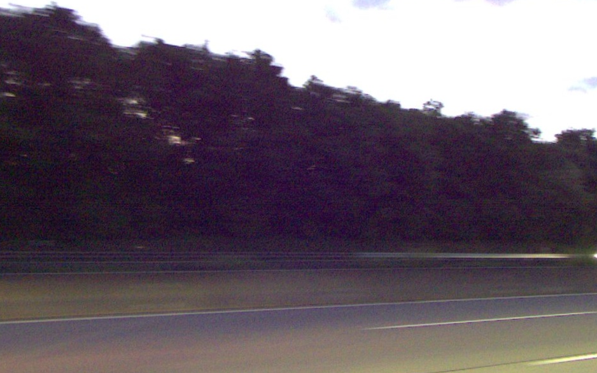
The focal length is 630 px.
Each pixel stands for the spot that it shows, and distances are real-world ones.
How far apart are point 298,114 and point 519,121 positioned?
26743 millimetres

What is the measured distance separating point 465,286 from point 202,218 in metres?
25.4

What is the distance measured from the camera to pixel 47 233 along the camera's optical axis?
36.0m

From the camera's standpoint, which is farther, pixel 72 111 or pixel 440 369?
pixel 72 111

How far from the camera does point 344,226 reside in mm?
47155

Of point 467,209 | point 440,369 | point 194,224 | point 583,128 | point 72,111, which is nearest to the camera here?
point 440,369

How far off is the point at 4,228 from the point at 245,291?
25489 millimetres

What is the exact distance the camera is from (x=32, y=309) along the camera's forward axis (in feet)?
39.3

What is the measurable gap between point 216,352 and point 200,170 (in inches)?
1311

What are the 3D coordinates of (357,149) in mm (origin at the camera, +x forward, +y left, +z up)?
(45707, -4286, 2553)

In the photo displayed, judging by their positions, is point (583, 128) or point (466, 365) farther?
point (583, 128)

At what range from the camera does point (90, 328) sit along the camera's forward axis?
10444 mm

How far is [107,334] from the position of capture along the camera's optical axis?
9.85 meters

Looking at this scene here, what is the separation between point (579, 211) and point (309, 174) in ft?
112

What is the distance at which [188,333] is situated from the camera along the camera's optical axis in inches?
397

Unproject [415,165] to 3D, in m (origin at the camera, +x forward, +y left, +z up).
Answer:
(48.83, -9.06, 1.57)

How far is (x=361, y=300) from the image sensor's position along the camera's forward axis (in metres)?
15.8

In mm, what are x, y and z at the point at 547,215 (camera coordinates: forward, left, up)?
(59328, -23688, -2674)

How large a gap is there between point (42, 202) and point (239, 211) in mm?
11915

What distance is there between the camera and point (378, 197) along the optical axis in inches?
1958

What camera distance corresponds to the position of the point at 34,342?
29.3 feet

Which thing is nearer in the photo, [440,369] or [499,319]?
[440,369]

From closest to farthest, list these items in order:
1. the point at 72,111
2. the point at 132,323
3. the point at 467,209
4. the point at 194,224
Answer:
the point at 132,323, the point at 72,111, the point at 194,224, the point at 467,209
